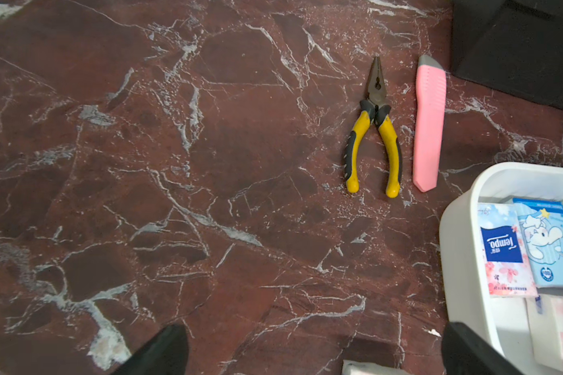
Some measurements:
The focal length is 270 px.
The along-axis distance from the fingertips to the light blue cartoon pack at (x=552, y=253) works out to 122mm.
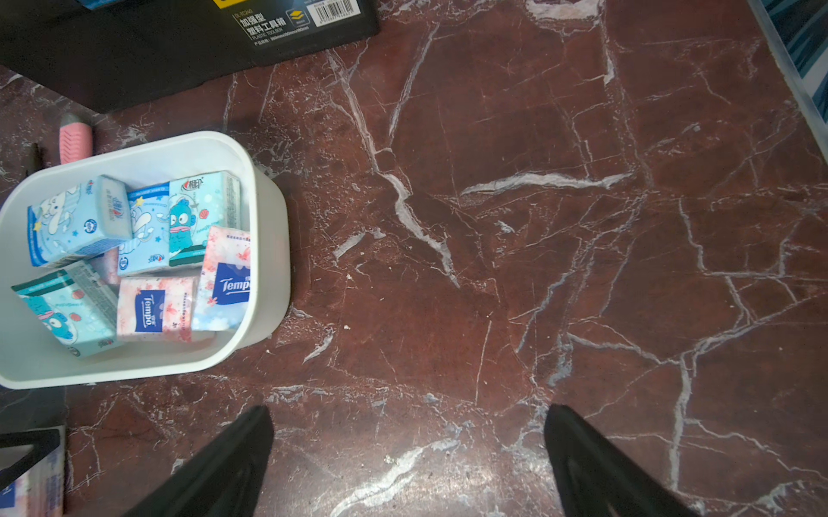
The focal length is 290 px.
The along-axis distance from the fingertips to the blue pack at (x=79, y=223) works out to 157mm.
